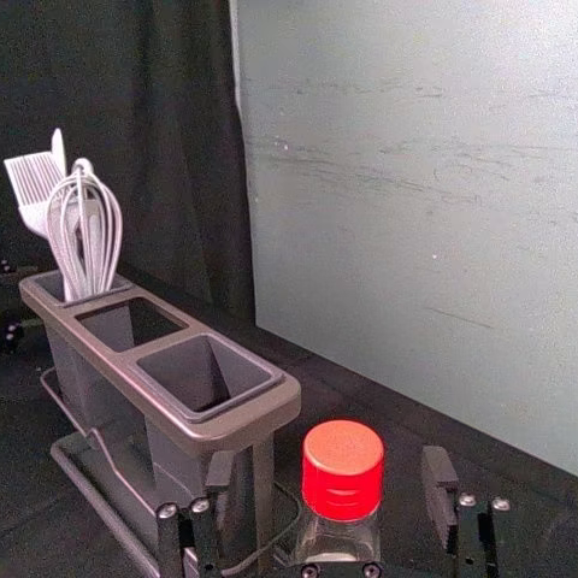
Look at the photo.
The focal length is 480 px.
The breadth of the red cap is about 29 mm.
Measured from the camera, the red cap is 164 mm away.
